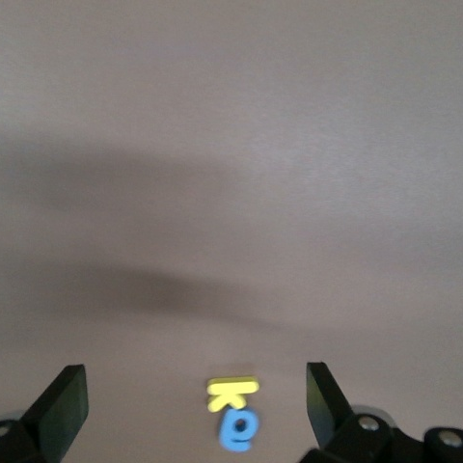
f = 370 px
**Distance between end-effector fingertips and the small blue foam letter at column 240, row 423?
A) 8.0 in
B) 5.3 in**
B

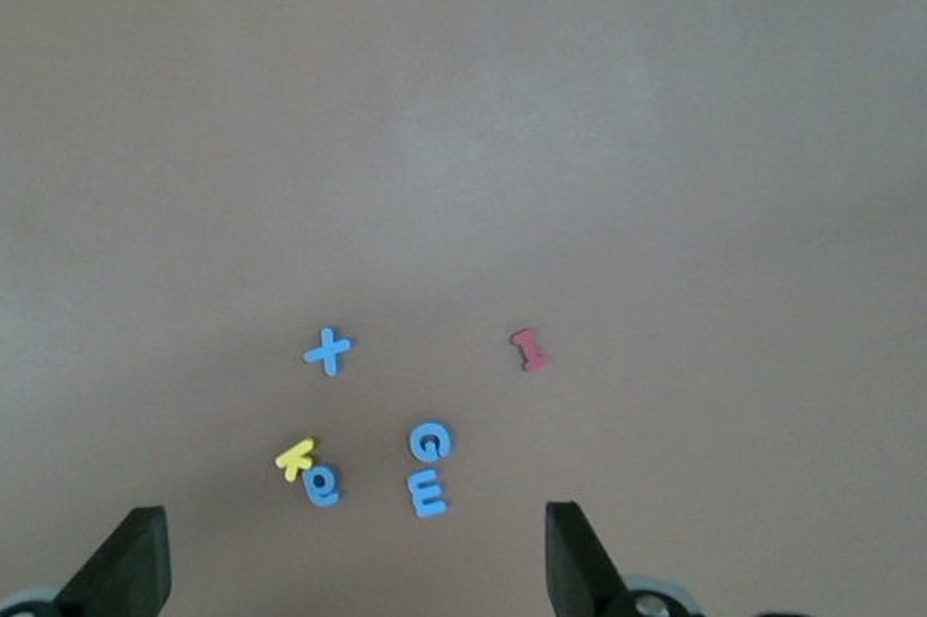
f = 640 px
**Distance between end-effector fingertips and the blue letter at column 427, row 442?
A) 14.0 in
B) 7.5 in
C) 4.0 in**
A

